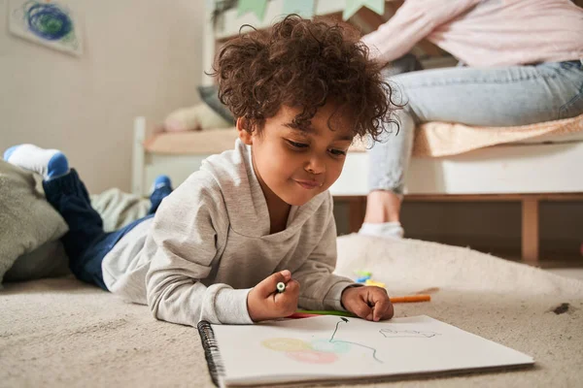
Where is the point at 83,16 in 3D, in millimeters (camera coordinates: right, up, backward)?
(-701, 600, -1641)

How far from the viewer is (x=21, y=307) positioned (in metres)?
0.70

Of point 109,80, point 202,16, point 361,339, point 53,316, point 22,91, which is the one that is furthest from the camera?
point 202,16

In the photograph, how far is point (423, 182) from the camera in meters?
1.21

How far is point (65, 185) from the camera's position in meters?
1.00

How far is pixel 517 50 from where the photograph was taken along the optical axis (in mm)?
1108

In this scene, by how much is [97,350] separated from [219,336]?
122mm

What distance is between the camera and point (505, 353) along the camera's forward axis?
0.47 meters

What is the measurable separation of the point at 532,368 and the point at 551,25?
35.1 inches

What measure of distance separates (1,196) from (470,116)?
0.98 meters

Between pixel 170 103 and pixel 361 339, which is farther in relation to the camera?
pixel 170 103

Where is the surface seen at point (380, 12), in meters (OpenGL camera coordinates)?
(0.26, 0.53, -1.43)

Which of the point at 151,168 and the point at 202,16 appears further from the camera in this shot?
the point at 202,16

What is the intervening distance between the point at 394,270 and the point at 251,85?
603mm

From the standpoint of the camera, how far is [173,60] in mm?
2064

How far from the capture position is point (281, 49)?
593mm

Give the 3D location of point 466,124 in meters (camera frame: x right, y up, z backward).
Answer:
(0.41, 0.16, -1.15)

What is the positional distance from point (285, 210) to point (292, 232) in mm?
34

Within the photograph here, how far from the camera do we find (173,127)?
5.45 ft

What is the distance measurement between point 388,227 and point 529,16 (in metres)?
0.57

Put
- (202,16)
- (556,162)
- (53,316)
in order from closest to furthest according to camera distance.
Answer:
(53,316) < (556,162) < (202,16)

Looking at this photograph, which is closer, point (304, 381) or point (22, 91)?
point (304, 381)

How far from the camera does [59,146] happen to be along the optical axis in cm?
159
